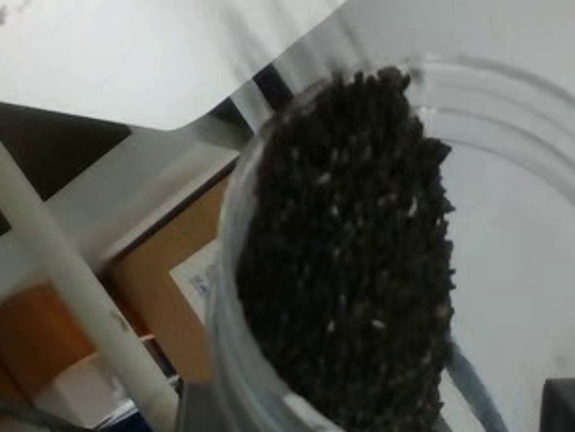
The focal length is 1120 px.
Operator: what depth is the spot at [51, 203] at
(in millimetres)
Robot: 1152 millimetres
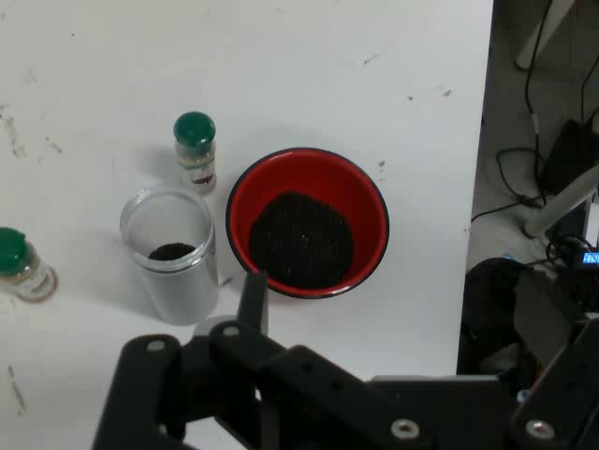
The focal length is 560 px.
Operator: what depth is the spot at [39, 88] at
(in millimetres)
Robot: 623 millimetres
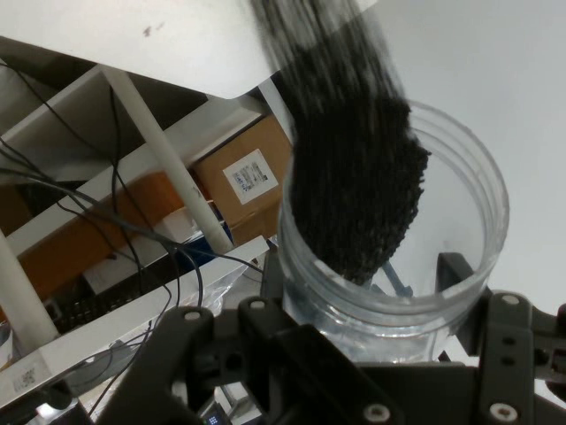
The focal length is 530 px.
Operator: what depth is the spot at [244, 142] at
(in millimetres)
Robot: 1258 millimetres
